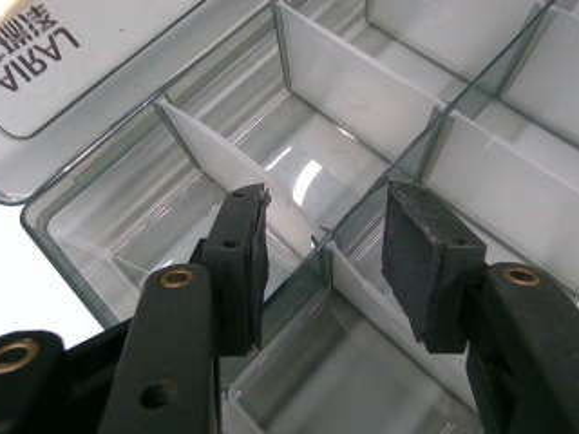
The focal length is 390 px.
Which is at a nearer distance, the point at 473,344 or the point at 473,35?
the point at 473,344

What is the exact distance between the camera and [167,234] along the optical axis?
140mm

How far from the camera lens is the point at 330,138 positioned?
14.9 centimetres

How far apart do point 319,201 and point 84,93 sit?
115 mm

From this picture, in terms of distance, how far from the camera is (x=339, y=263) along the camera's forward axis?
9.0 cm

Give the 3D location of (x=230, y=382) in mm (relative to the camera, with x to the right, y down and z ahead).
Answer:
(-18, 50, 118)

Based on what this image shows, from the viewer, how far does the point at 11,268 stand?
0.470 feet

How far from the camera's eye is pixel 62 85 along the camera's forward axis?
0.174 meters

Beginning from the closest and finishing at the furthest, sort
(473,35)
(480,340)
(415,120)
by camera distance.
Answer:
(480,340) < (415,120) < (473,35)

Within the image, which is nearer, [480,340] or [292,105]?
[480,340]

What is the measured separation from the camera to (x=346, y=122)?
144 millimetres

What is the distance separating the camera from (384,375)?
0.116 m

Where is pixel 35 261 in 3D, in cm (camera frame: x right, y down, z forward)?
(-9.2, 1.6, 14.4)

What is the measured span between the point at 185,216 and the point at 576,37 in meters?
0.135

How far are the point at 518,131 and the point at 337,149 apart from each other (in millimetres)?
67

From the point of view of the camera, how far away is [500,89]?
0.461ft

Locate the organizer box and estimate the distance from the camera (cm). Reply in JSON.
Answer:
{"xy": [460, 170], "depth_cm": 11.6}

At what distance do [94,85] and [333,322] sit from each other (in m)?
0.142
